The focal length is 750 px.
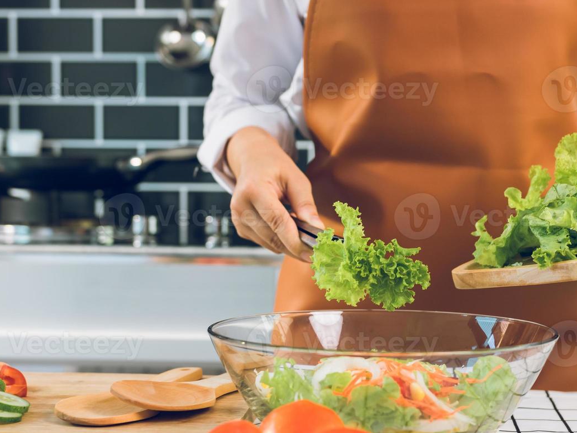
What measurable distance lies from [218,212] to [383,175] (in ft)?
4.10

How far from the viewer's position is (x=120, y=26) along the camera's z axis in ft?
7.58

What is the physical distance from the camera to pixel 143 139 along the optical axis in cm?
234

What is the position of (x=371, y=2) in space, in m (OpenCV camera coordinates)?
(0.12, -0.31, 1.09)

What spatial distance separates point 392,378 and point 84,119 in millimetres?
1914

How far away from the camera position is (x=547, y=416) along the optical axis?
807mm

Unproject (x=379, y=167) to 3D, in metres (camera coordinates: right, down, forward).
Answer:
(0.14, -0.07, 1.12)

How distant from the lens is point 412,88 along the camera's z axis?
3.58ft

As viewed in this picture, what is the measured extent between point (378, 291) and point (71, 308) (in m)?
1.03

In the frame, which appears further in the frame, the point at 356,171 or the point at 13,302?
the point at 13,302

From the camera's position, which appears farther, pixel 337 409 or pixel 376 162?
pixel 376 162

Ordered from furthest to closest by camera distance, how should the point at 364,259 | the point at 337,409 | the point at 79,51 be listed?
the point at 79,51, the point at 364,259, the point at 337,409

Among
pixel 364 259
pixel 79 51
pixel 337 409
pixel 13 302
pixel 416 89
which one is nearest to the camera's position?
pixel 337 409

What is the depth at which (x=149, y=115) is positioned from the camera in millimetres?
2329

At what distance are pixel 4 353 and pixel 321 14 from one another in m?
1.06

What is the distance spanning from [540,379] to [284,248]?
432 millimetres

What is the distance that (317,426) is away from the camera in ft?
1.83

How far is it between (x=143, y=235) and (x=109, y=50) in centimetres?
66

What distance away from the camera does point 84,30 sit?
2.32 metres

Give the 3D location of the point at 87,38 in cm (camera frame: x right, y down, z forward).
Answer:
(-61, -54, 232)

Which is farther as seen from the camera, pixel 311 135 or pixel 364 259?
pixel 311 135

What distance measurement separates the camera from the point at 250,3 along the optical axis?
1.20 metres

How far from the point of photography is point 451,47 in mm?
1089
